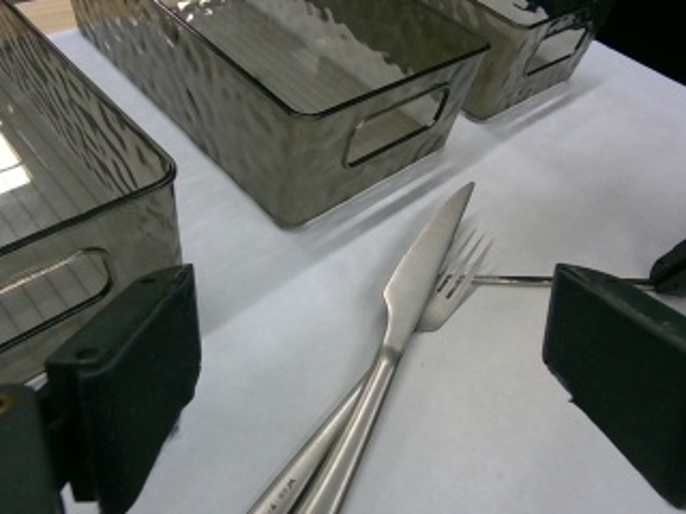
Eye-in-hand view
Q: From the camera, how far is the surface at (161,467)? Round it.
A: It's about 7 in away.
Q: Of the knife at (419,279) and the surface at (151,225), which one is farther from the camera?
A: The knife at (419,279) is further away.
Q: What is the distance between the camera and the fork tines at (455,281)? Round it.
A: I'd say 10 in.
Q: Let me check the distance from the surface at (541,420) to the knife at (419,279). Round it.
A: Looks like 3 in.
